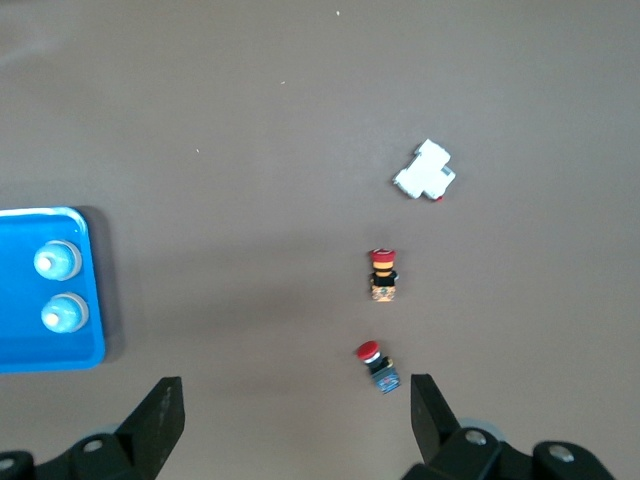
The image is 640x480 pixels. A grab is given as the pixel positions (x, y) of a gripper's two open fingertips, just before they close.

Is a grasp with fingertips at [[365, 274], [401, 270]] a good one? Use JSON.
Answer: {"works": true}

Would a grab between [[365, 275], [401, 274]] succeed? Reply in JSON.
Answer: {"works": true}

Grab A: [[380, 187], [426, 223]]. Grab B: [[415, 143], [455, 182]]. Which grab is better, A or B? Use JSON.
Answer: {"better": "B", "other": "misses"}

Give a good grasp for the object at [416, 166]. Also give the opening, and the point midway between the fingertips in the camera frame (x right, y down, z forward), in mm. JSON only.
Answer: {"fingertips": [[406, 157], [449, 193]], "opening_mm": 86, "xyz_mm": [160, -100, 585]}

